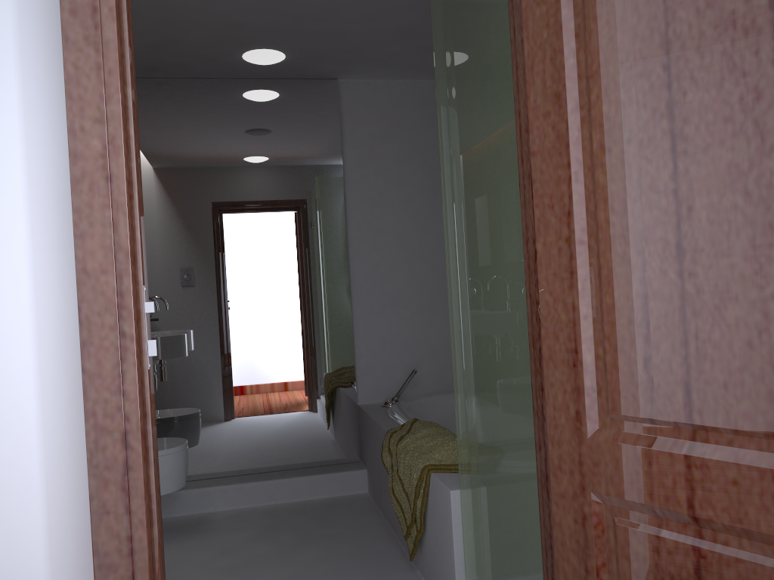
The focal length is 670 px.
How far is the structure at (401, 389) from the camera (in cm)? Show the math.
Endpoints: (416, 370), (384, 406)
Physical size ~ 27.3 cm
Size in the image = sqrt((416 - 384)**2 + (406 - 370)**2) = 48 px
Depth = focal length * physical size / size in the image = 670 * 27.3 / 48 = 381.1 cm
